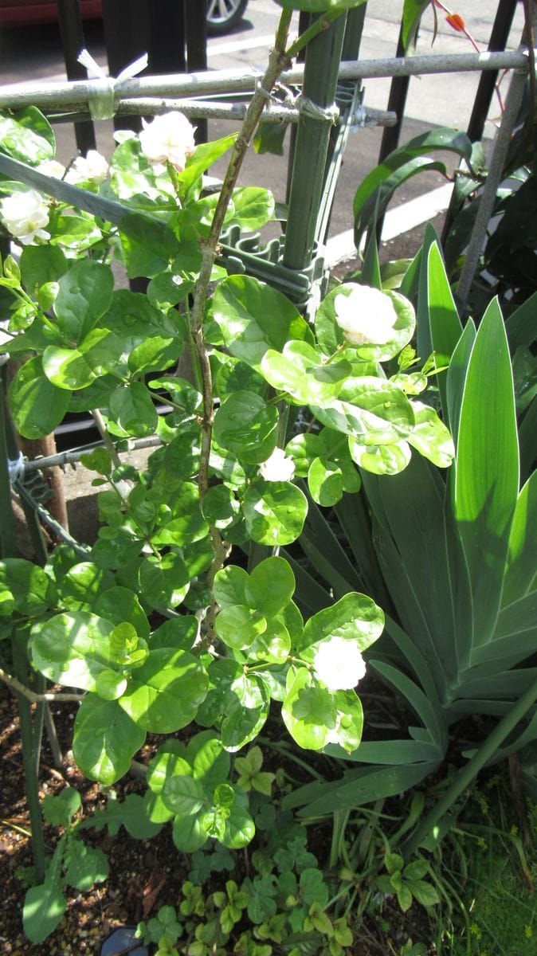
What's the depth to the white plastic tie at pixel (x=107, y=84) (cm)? 76
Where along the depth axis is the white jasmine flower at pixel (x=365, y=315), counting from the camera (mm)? 634
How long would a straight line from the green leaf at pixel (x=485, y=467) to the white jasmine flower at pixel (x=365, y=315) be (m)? 0.28
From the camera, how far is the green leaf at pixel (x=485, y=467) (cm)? 87
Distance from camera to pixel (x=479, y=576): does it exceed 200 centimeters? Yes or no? No
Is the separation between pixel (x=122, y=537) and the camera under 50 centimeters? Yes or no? No
